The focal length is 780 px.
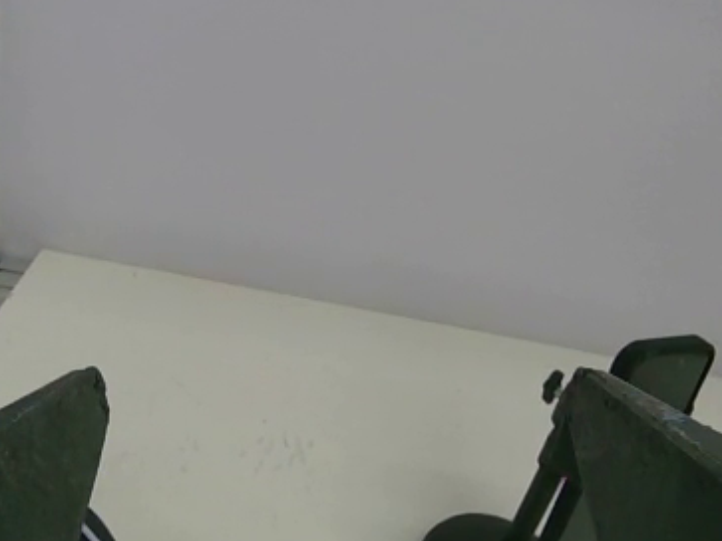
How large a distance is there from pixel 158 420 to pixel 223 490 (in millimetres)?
85

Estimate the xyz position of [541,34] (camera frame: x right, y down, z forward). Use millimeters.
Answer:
(156, -203, 683)

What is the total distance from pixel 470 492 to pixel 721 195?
39.2 centimetres

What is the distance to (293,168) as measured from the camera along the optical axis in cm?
73.9

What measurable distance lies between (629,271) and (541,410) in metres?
0.183

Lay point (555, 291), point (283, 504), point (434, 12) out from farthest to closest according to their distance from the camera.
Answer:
point (555, 291), point (434, 12), point (283, 504)

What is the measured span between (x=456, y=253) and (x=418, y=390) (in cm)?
15.6

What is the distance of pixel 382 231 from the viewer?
2.533 ft

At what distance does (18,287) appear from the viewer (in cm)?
70.9

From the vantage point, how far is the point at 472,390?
722mm

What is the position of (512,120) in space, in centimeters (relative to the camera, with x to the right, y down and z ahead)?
(13.7, -13.6, 72.0)

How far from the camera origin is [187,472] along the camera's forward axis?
55.3 cm

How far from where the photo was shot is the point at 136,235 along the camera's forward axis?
2.525 ft

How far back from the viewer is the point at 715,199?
76.1 cm

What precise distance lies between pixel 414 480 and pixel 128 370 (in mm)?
250

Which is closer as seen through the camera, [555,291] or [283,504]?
[283,504]

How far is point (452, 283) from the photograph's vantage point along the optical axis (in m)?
0.803

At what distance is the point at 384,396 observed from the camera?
685 millimetres

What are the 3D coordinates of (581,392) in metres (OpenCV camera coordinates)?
(0.040, 0.022, 0.143)

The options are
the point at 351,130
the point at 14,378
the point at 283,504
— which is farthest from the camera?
the point at 351,130

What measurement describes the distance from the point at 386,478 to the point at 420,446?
0.054 metres

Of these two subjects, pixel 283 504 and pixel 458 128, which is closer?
pixel 283 504
